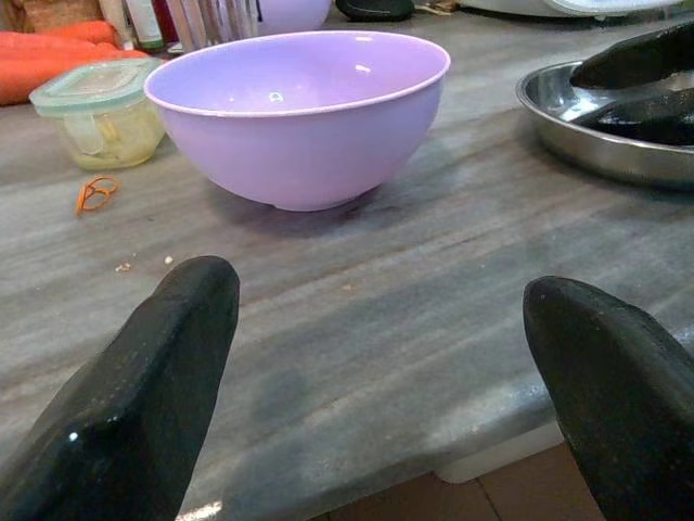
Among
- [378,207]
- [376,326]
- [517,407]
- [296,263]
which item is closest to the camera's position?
[517,407]

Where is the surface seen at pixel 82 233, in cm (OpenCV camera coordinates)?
(-13.2, -1.3, 21.5)

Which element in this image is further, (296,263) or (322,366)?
(296,263)

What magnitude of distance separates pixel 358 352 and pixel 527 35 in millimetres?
469

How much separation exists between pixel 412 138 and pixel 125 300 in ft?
0.439

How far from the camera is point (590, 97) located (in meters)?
0.275

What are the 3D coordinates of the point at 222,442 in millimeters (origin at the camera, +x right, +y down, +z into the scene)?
(-36, 51, 122)

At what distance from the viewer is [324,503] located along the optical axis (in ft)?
0.367

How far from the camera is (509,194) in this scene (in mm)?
215

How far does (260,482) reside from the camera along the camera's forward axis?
0.372 ft

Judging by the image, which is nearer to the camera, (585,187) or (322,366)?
(322,366)

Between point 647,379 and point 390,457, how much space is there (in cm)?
7.3

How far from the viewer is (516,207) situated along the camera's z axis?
206mm

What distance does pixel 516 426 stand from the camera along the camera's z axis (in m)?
0.125

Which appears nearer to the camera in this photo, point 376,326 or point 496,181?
point 376,326

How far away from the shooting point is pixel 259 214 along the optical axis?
21.8cm

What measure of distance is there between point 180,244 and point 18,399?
0.086 m

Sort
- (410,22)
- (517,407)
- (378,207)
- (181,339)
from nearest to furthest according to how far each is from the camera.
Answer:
(181,339) → (517,407) → (378,207) → (410,22)

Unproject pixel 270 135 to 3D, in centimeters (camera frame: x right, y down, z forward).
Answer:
(-2.9, -4.4, 15.5)

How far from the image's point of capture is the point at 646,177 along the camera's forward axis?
0.201m

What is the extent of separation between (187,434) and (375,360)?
0.078 m

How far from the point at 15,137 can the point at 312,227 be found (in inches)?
10.94

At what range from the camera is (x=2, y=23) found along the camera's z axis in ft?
1.640
